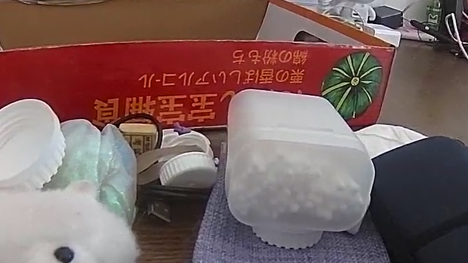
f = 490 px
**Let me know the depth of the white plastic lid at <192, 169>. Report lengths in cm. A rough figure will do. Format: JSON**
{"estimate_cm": 24}

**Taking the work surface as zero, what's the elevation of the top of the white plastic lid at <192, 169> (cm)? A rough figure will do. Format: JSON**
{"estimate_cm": 3}

